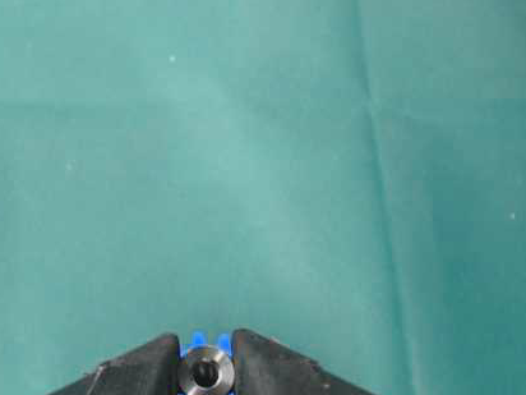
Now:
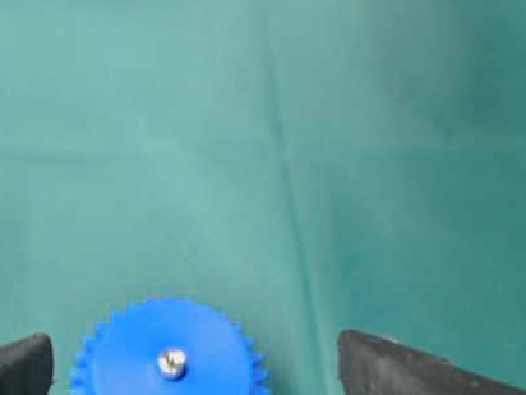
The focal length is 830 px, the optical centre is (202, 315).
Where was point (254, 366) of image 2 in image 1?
out of view
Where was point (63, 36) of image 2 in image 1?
out of view
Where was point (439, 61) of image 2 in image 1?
out of view
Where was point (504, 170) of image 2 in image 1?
out of view
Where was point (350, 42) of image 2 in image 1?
out of view
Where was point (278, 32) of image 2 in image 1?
out of view
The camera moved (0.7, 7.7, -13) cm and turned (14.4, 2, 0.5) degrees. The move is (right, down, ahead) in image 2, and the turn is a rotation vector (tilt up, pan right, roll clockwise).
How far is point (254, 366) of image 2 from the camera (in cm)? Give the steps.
Match in image 1: out of view, so can't triangulate
Depth by eye ≈ 39.4 cm
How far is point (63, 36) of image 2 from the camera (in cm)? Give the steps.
Match in image 1: out of view, so can't triangulate
Depth by eye ≈ 53.1 cm
